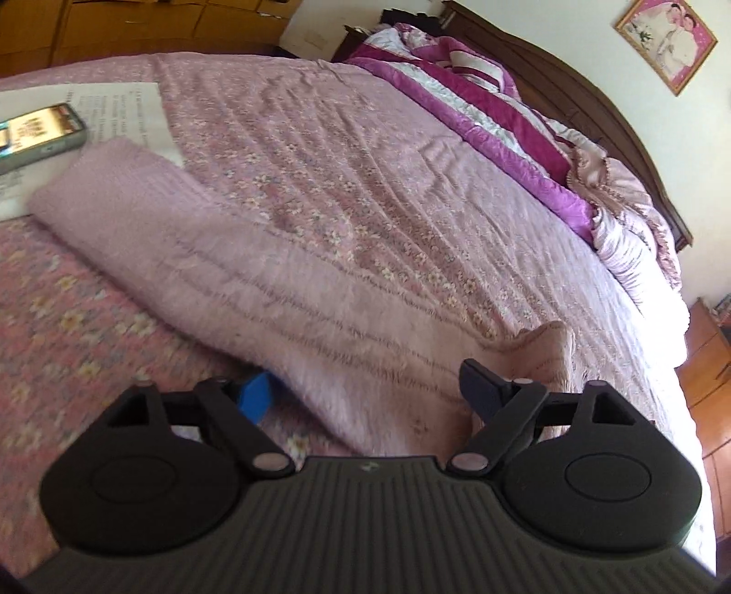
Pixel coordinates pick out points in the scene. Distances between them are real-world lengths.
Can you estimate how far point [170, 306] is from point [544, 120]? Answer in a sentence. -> A string stretched from point [544, 120] to point [170, 306] would measure 71 inches.
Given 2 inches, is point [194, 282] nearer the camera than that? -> No
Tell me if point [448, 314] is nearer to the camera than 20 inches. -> Yes
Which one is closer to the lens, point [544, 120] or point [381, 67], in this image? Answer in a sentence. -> Point [544, 120] and point [381, 67] differ in depth, and the closer of them is point [381, 67].
